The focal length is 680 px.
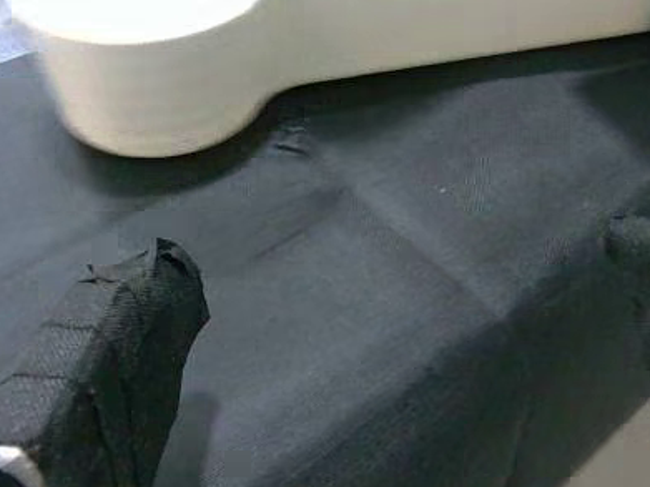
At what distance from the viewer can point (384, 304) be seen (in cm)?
15.5

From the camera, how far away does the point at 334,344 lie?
0.486 feet

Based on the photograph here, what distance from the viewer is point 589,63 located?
205mm

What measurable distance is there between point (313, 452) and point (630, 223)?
2.93 inches

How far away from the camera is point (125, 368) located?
7.9 centimetres

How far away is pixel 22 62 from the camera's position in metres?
0.205

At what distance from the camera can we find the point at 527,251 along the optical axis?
16.5 centimetres

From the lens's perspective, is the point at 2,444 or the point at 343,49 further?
the point at 343,49

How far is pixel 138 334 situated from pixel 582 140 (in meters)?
0.147

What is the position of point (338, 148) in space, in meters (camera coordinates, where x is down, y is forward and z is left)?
(-0.026, 0.185, -0.004)

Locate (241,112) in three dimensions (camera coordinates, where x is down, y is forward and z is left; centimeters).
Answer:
(-3.5, 18.1, 2.3)

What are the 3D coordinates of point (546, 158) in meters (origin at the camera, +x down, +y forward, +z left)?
(-0.023, 0.183, -0.062)

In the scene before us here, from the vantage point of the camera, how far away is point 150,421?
87 mm

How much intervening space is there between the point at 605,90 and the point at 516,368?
96mm

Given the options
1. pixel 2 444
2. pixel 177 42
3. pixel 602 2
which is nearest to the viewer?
pixel 2 444

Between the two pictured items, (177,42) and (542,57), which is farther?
(542,57)

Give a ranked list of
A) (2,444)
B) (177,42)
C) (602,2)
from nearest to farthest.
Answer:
(2,444)
(177,42)
(602,2)

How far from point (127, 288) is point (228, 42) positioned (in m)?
0.091

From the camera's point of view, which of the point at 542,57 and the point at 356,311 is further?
the point at 542,57

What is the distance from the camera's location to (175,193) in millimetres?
174

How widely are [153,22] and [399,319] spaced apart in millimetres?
89

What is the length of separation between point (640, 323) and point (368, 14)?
112 mm

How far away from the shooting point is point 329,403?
0.141m
